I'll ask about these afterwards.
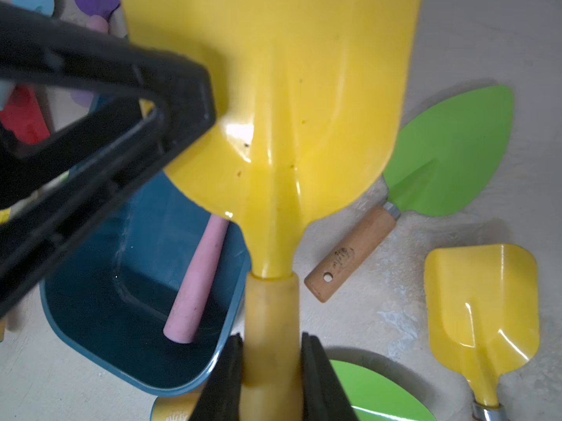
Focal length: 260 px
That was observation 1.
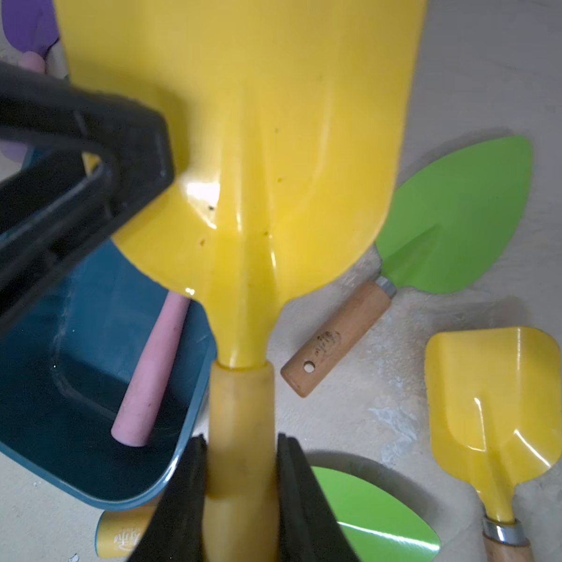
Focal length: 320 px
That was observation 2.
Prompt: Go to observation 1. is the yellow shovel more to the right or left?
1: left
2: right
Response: 2

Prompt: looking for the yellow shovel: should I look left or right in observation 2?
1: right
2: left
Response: 1

